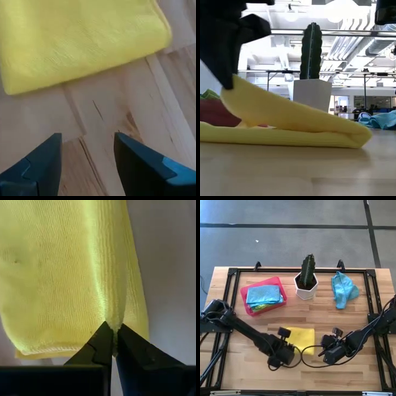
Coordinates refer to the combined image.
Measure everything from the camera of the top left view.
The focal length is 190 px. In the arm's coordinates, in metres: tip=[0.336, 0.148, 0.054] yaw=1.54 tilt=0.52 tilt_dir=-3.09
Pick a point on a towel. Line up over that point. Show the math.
Towel: pixel (74, 41)
Spot straight below the gripper: (87, 140)
Offset right in the picture ≈ -0.010 m
Offset up in the picture ≈ 0.080 m
Picture right, in the arm's axes = (cos(yaw), sin(yaw)) = (cos(1.54), sin(1.54)) = (0.031, 1.000)
Picture up, in the arm's axes = (-sin(yaw), cos(yaw)) = (-1.000, 0.031)
Move = offset right × picture right + offset up × picture up = -0.010 × (0.031, 1.000) + 0.080 × (-1.000, 0.031) = (-0.080, -0.008) m
New position = tip + move = (0.336, 0.148) + (-0.080, -0.008) = (0.256, 0.140) m
Length of the move = √((-0.080)² + (-0.008)²) = 0.080 m
Lined up before the move (within 0.02 m)? 0.080 ≥ 0.02, so no
